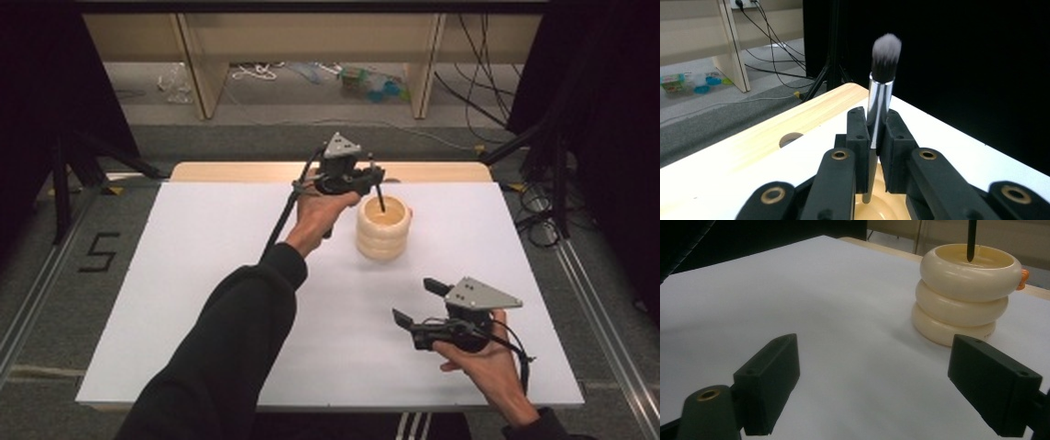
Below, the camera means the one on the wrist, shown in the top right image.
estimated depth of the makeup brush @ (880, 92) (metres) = 0.08
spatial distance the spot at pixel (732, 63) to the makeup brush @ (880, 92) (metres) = 1.67
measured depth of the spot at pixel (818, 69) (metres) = 1.49
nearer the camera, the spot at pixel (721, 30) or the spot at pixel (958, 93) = spot at pixel (958, 93)
